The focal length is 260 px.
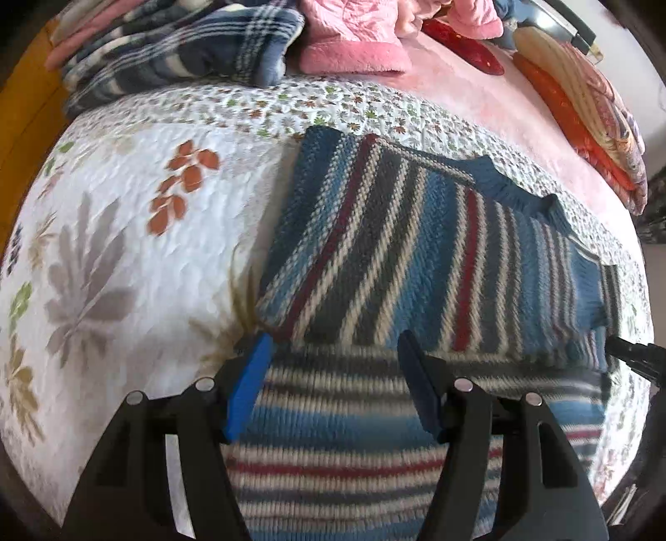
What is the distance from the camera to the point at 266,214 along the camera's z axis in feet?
0.622

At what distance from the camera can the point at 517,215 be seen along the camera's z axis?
0.745ft

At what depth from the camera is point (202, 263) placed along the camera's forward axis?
0.171 m

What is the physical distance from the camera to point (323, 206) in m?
0.179

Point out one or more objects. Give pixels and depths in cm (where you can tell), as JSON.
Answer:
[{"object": "white quilted bedspread", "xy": [125, 233], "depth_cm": 16.4}, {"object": "striped knit sweater", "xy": [437, 250], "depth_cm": 19.5}, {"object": "navy plaid garment", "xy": [179, 54]}, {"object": "pink blanket", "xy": [458, 104], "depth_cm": 29.7}]

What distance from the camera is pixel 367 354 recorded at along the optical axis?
6.50 inches

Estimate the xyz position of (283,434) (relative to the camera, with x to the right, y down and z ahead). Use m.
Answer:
(-0.033, 0.102, 0.140)

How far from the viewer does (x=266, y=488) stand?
12.7 cm

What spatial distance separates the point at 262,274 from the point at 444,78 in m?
0.448

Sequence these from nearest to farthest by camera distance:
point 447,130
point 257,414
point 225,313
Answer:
point 257,414, point 225,313, point 447,130

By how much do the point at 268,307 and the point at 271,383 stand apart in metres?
0.050

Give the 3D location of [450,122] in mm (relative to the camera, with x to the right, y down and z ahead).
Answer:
(151, -202, 268)

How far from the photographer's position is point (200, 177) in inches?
7.36

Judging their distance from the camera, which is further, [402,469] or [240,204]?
[240,204]

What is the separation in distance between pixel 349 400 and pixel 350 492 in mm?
74

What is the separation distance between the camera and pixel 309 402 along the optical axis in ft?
0.492

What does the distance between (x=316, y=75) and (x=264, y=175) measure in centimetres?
18.7

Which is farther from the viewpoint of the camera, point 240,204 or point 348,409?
point 240,204
